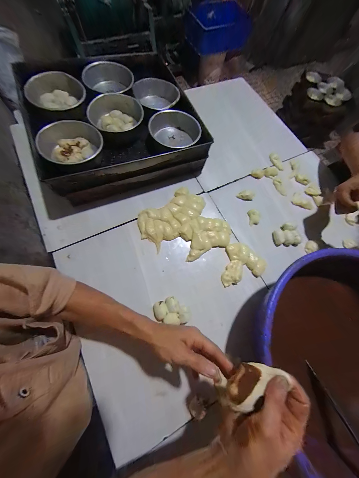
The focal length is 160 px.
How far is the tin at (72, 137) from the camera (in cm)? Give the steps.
Edges: (35, 142), (103, 142)
Physical size ≈ 18.8 cm
Size in the image = 103 − 35 = 68 px
Depth = focal length × physical size ÷ size in the image = 160 × 18.8 ÷ 68 = 44.2 cm
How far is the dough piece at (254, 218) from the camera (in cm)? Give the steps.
Edges: (252, 209), (252, 226)
Physical size ≈ 5.5 cm
Size in the image = 226 − 209 = 17 px
Depth = focal length × physical size ÷ size in the image = 160 × 5.5 ÷ 17 = 51.8 cm
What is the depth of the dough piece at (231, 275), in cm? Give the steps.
Edges: (239, 260), (225, 287)
Physical size ≈ 8.8 cm
Size in the image = √((239 − 225)² + (287 − 260)²) = 30 px
Depth = focal length × physical size ÷ size in the image = 160 × 8.8 ÷ 30 = 46.9 cm
